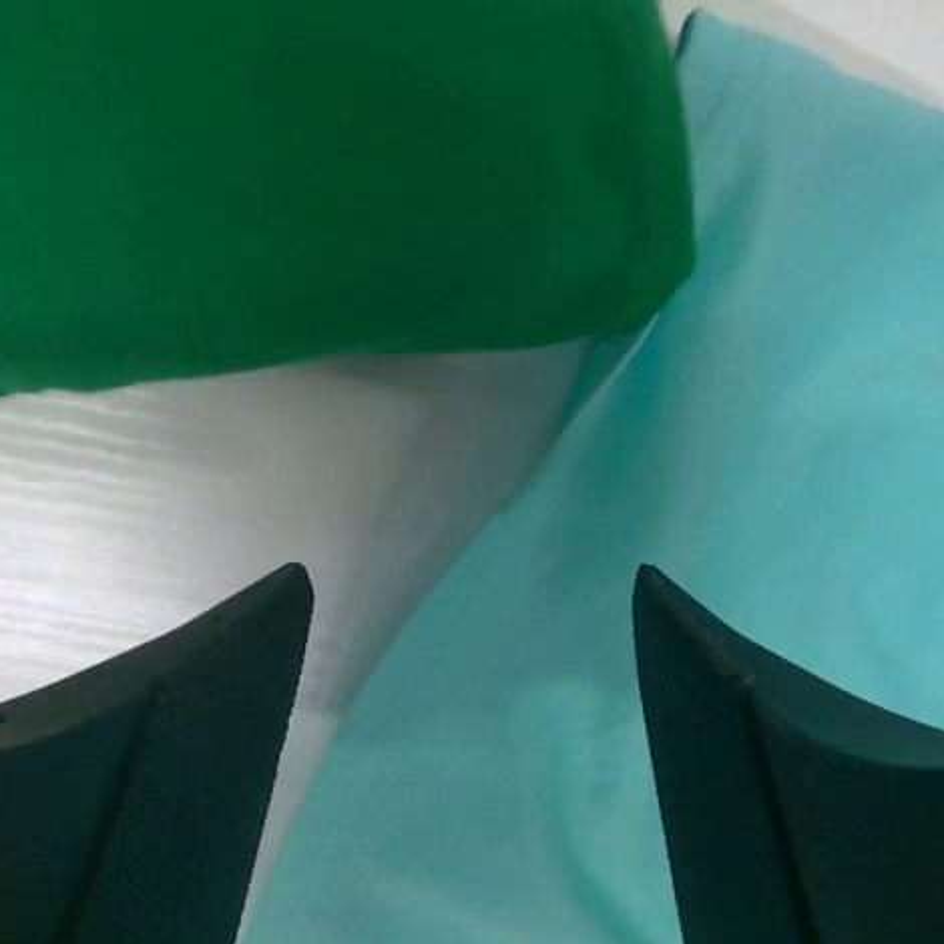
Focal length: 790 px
Mirror this picture across its horizontal midline: is the teal cloth located at (866, 440) now left or right of centre?
Answer:
Right
Does dragging the dark green t-shirt located at (117, 191) rightward take it away from the middle of the image?
Answer:
No
